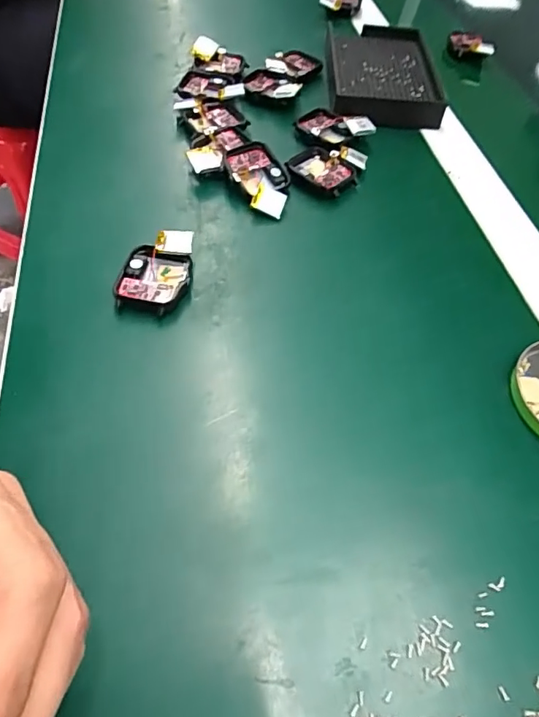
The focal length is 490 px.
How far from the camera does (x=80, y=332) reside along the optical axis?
271 millimetres

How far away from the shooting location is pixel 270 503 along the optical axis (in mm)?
222

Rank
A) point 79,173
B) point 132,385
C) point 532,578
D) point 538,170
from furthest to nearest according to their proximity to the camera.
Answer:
point 538,170 → point 79,173 → point 132,385 → point 532,578

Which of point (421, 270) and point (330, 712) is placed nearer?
point (330, 712)

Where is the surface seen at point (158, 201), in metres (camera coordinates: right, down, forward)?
(-0.075, -0.107, 0.328)

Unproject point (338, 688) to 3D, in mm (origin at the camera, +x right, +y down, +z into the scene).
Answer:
(25, 120, 187)

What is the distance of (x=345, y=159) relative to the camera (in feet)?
1.142

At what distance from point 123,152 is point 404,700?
1.200 ft

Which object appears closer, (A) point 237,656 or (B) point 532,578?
(A) point 237,656

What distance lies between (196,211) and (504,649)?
282mm

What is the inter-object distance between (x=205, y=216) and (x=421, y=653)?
0.856 ft

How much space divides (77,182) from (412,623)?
0.337 metres

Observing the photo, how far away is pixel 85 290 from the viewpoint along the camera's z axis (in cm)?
28.5

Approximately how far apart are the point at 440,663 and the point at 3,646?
0.509 ft

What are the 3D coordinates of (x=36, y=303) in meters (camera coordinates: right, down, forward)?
(-0.132, -0.031, 0.277)

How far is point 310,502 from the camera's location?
0.225 meters

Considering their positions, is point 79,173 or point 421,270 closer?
point 421,270

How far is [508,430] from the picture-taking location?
0.253 meters

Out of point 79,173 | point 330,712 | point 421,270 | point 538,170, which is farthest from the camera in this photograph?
point 538,170

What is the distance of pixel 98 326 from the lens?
27.2cm

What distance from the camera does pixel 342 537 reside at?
217 millimetres

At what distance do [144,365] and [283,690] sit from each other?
155 mm

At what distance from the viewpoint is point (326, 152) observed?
0.350 m
